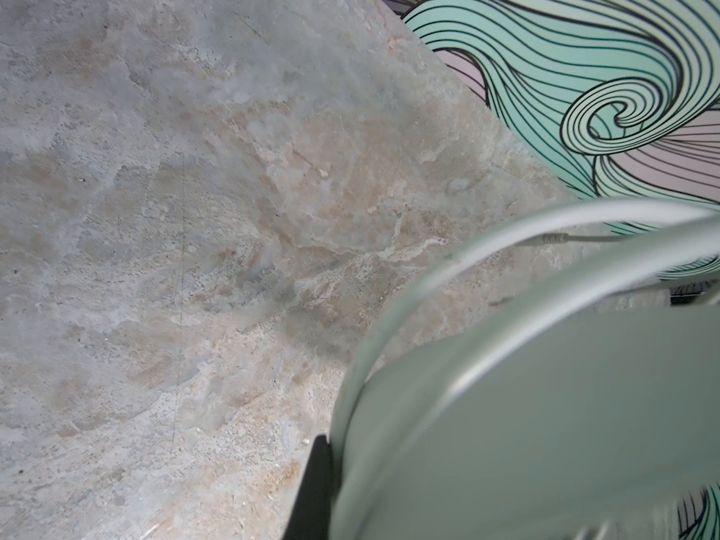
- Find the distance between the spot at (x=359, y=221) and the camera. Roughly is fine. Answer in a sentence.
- From where the picture was taken, the spot at (x=359, y=221) is about 11 inches away.
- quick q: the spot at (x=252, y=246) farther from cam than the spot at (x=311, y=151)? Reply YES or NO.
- NO
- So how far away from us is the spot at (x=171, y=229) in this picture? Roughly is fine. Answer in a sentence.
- In camera coordinates, the spot at (x=171, y=229) has a depth of 8 inches.
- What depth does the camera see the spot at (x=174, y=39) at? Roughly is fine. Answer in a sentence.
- From the viewpoint of this photo, the spot at (x=174, y=39) is 8 inches away.
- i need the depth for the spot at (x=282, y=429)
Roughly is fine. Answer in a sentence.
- Relative to the camera, the spot at (x=282, y=429) sits at a depth of 8 inches.
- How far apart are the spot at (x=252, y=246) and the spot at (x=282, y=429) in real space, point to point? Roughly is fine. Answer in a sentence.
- The distance from the spot at (x=252, y=246) to the spot at (x=282, y=429) is 5 inches.
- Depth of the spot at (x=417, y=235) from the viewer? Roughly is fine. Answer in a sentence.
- The distance from the camera to the spot at (x=417, y=235) is 12 inches.
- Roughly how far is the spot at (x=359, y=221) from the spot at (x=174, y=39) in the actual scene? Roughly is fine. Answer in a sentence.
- The vector from the spot at (x=359, y=221) to the spot at (x=174, y=39) has a length of 7 inches.
